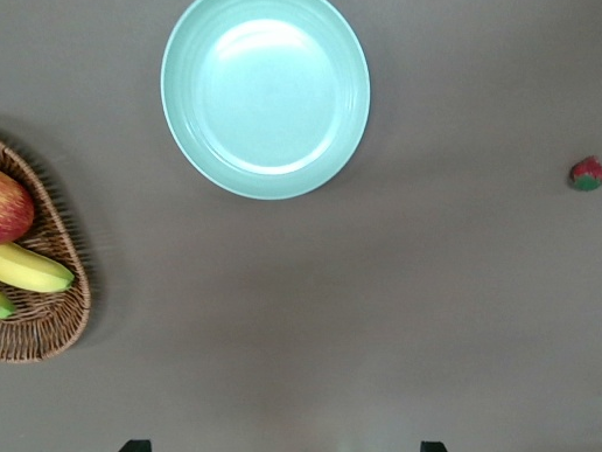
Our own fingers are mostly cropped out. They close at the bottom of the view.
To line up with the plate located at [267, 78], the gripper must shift left.
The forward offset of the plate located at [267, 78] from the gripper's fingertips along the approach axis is 29.6cm.
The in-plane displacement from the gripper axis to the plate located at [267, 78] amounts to 3.8cm left and 23.2cm up.
